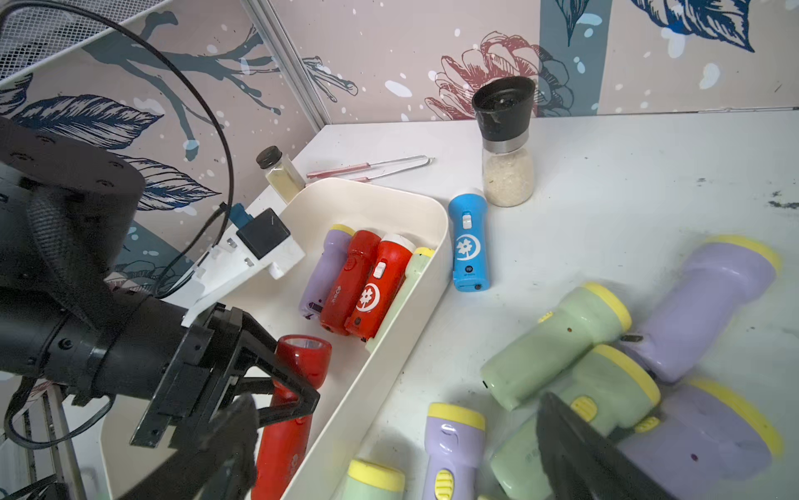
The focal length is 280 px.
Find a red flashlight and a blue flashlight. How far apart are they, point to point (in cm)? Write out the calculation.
Red flashlight: pixel (362, 252), depth ~ 34.6 cm
Blue flashlight: pixel (467, 205), depth ~ 33.5 cm
Difference in the image plane ~ 13.7 cm
Depth difference = 34.6 - 33.5 = 1.1 cm
Distance = sqrt(difference in the image plane**2 + depth difference**2) = sqrt(13.7**2 + 1.1**2) = 13.7 cm
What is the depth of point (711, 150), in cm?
31.5
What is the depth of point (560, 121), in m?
0.432
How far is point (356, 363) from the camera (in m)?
0.306
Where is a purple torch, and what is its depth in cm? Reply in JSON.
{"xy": [339, 235], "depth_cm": 37.7}
